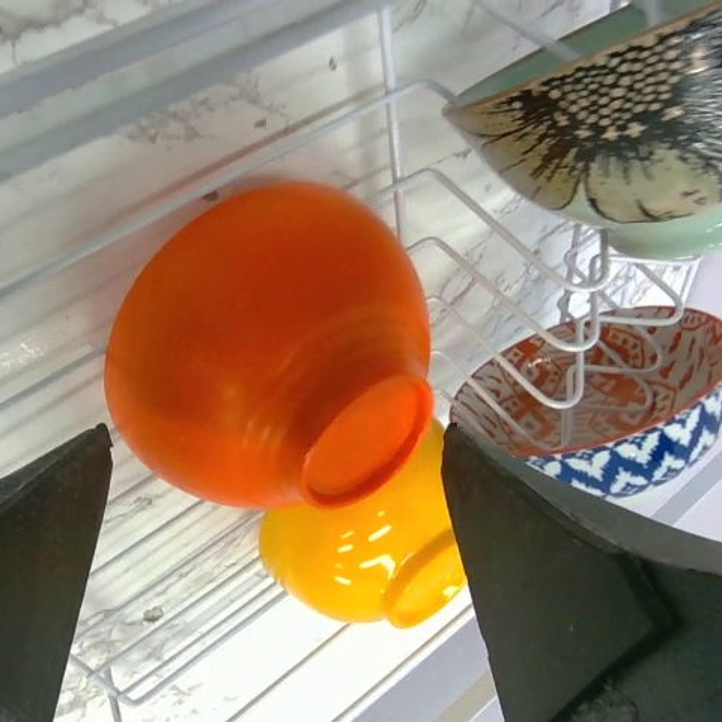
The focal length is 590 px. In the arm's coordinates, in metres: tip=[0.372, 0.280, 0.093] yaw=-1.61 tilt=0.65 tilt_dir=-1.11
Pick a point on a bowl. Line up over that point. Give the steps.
Bowl: pixel (630, 444)
Spot straight below the gripper: (274, 444)
Error right in the image ≈ 0.132 m
Error up in the image ≈ -0.039 m
Image right, in the arm's axes = (cos(yaw), sin(yaw)) = (cos(-1.61), sin(-1.61)) = (-0.039, -0.999)
Image up, in the arm's axes = (-sin(yaw), cos(yaw)) = (0.999, -0.039)
Move = error right * image right + error up * image up = 0.132 * (-0.039, -0.999) + (-0.039) * (0.999, -0.039) = (-0.044, -0.130) m
Goal = tip + move = (0.372, 0.280) + (-0.044, -0.130) = (0.328, 0.150) m
Distance to move = sqrt((-0.044)^2 + (-0.130)^2) = 0.137 m
Lined up already (within 0.02 m)? 0.137 >= 0.02, so no
